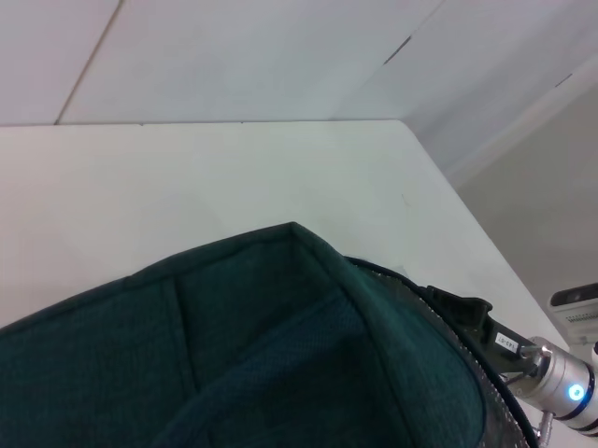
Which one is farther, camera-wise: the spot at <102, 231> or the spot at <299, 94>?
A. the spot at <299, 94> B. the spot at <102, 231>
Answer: A. the spot at <299, 94>
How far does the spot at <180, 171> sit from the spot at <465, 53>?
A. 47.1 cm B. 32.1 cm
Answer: A. 47.1 cm
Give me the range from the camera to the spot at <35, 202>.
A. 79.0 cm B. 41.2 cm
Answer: B. 41.2 cm
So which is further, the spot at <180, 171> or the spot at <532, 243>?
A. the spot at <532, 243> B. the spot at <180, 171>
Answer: A. the spot at <532, 243>
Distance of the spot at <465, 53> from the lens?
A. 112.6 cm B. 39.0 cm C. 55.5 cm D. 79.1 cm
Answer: D. 79.1 cm
